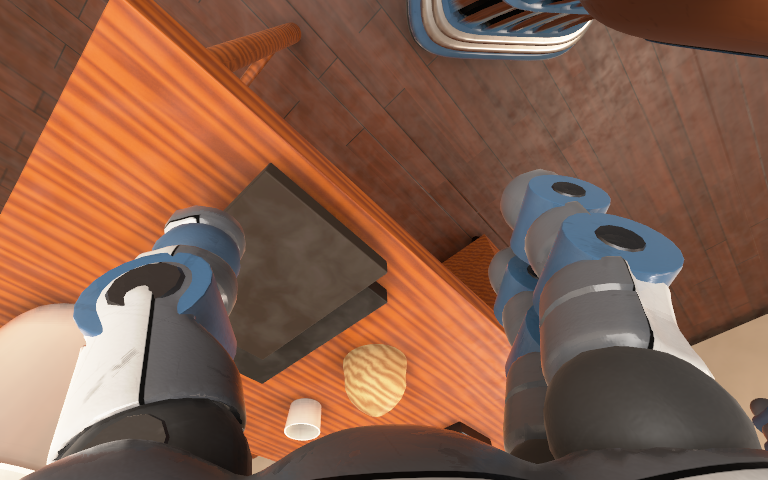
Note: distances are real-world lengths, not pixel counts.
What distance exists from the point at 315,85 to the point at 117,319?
1105 mm

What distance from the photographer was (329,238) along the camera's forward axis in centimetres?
39.0

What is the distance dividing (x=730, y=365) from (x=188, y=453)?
248.1 cm

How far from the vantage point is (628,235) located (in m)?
0.072

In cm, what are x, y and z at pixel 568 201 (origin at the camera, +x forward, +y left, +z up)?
(8.7, -4.8, 1.0)

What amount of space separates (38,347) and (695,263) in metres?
2.191

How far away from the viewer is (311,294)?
44.0 centimetres

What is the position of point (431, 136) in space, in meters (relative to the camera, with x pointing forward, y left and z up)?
(1.146, -0.164, 0.357)

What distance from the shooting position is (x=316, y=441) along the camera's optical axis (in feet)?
0.133

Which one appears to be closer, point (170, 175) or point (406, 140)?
point (170, 175)

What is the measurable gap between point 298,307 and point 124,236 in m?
0.245

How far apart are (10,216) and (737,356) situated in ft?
8.692

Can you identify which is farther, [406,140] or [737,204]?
[737,204]

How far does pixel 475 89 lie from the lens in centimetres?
106.4

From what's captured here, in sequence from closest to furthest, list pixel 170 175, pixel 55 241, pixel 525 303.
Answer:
pixel 525 303 < pixel 170 175 < pixel 55 241

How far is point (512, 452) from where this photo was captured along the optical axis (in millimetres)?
72

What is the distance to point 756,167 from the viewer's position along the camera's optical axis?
1266mm

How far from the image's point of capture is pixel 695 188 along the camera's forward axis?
4.291 feet

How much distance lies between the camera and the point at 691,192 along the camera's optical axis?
1.318 m

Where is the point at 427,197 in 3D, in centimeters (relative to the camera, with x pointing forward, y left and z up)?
(128.3, -16.8, 16.4)

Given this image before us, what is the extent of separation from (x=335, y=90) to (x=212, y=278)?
1089mm

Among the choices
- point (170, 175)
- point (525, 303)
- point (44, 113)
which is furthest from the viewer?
point (44, 113)

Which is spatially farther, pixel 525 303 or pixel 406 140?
pixel 406 140
